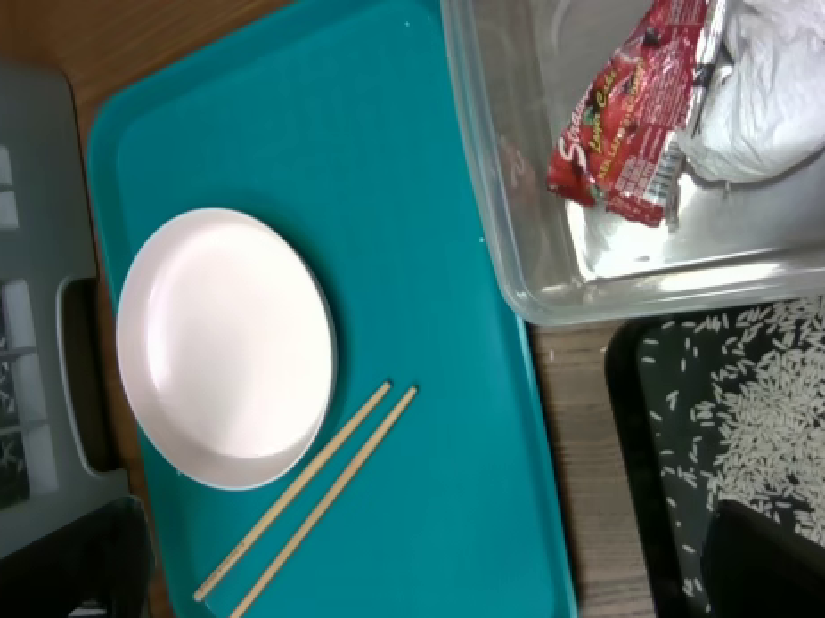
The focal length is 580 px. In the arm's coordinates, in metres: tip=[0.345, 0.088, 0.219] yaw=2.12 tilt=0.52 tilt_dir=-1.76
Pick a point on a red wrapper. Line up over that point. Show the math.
Red wrapper: pixel (617, 157)
Spot straight below the gripper: (595, 350)
Gap right in the picture ≈ 0.010 m
Gap up in the picture ≈ 0.095 m
Picture right, in the arm's axes = (cos(yaw), sin(yaw)) = (cos(2.12), sin(2.12)) = (-0.522, 0.853)
Picture up, in the arm's axes = (-sin(yaw), cos(yaw)) = (-0.853, -0.522)
Move = gap right × picture right + gap up × picture up = 0.010 × (-0.522, 0.853) + 0.095 × (-0.853, -0.522) = (-0.086, -0.041) m
Target = tip + move = (0.345, 0.088) + (-0.086, -0.041) = (0.259, 0.047) m
Distance to move = √((-0.086)² + (-0.041)²) = 0.095 m
Lined up already (within 0.02 m)? 0.095 ≥ 0.02, so no
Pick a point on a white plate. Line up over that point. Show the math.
White plate: pixel (225, 335)
Spot straight below the gripper: (595, 350)
Gap right in the picture ≈ -0.250 m
Gap up in the picture ≈ -0.005 m (as if seen from straight overhead; perspective puts the point's pixel above the landing spot)
Picture right, in the arm's axes = (cos(yaw), sin(yaw)) = (cos(2.12), sin(2.12)) = (-0.522, 0.853)
Picture up, in the arm's axes = (-sin(yaw), cos(yaw)) = (-0.853, -0.522)
Move = gap right × picture right + gap up × picture up = -0.250 × (-0.522, 0.853) + (-0.005) × (-0.853, -0.522) = (0.135, -0.211) m
Target = tip + move = (0.345, 0.088) + (0.135, -0.211) = (0.480, -0.123) m
Distance to move = √(0.135² + (-0.211)²) = 0.250 m
Lined up already (within 0.02 m)? 0.250 ≥ 0.02, so no
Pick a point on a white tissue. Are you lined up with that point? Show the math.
White tissue: pixel (783, 100)
Spot straight below the gripper: (595, 350)
Gap right in the picture ≈ 0.074 m
Gap up in the picture ≈ 0.109 m
Picture right, in the arm's axes = (cos(yaw), sin(yaw)) = (cos(2.12), sin(2.12)) = (-0.522, 0.853)
Picture up, in the arm's axes = (-sin(yaw), cos(yaw)) = (-0.853, -0.522)
Move = gap right × picture right + gap up × picture up = 0.074 × (-0.522, 0.853) + 0.109 × (-0.853, -0.522) = (-0.132, 0.006) m
Target = tip + move = (0.345, 0.088) + (-0.132, 0.006) = (0.213, 0.094) m
Distance to move = √((-0.132)² + 0.006²) = 0.132 m
Lined up (within 0.02 m)? 0.132 ≥ 0.02, so no
